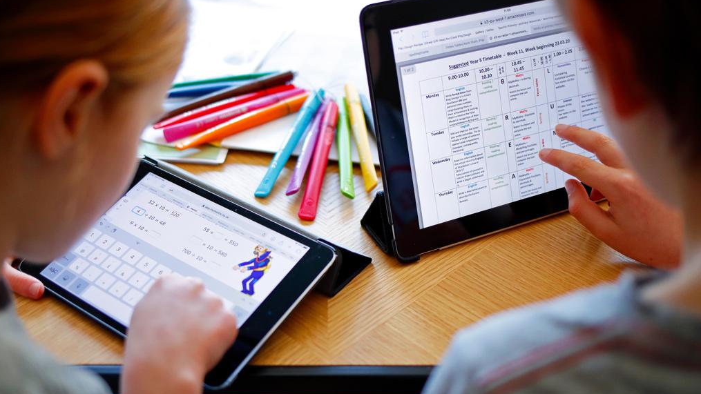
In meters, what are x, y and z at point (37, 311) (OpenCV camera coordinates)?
(-0.29, 0.11, 0.66)

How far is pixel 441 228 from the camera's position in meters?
0.72

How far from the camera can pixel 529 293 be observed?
2.22ft

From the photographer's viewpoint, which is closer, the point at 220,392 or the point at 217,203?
the point at 220,392

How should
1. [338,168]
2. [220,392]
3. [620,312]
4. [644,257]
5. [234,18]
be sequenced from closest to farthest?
[620,312]
[220,392]
[644,257]
[338,168]
[234,18]

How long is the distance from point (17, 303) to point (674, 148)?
576mm

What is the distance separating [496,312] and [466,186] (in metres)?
0.14

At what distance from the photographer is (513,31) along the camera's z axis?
74 cm

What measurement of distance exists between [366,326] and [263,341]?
10 centimetres

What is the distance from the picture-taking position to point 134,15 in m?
0.46

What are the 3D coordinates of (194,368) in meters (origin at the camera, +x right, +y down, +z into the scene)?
(-0.13, 0.14, 0.57)

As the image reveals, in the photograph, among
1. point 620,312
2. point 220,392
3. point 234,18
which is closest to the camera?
point 620,312

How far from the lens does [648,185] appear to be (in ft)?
1.41

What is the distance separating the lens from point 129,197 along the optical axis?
74 centimetres

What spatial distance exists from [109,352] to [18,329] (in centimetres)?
12

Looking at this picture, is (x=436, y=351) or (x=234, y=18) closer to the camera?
(x=436, y=351)

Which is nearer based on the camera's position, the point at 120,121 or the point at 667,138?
the point at 667,138

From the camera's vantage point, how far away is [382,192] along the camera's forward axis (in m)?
0.74

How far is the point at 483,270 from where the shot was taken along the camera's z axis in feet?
2.32

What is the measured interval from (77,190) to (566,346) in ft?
1.13

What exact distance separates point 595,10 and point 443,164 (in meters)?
0.36

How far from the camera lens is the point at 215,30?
1.12m

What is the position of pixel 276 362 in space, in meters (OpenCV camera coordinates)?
(-0.06, 0.14, 0.61)
